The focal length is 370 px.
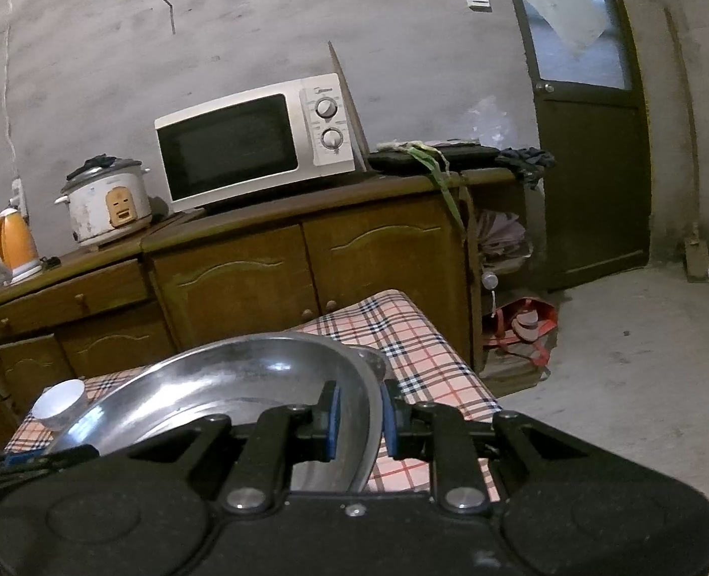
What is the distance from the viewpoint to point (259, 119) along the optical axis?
0.791m

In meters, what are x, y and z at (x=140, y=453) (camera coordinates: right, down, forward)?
(-0.047, 0.035, 0.066)

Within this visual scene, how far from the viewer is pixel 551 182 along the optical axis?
1.422 metres

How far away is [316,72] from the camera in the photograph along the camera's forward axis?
1133 millimetres

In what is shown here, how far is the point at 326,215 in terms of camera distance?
817 millimetres

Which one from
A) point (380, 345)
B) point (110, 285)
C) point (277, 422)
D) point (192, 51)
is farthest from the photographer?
point (192, 51)

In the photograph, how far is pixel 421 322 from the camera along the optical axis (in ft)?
2.274

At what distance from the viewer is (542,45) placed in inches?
48.53

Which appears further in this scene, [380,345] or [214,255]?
[214,255]

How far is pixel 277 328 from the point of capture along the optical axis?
0.885 metres

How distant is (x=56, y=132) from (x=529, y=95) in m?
1.878

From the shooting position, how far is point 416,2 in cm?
107.4

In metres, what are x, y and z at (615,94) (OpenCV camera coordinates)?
(1.298, -0.977, 1.347)

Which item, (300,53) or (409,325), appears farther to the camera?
(300,53)

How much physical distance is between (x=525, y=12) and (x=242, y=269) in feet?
5.027

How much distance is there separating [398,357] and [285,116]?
59.1 cm

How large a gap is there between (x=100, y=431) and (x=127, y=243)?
76.6cm

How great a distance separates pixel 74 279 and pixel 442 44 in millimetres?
1403

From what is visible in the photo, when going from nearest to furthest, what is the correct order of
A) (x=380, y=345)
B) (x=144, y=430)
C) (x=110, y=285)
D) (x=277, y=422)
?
(x=277, y=422) → (x=144, y=430) → (x=380, y=345) → (x=110, y=285)

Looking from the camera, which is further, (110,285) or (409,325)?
(110,285)

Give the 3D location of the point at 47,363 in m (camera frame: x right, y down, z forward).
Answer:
(-0.912, 0.217, 0.819)

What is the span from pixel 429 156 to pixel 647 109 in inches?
66.99

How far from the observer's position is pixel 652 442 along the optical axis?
2.370ft
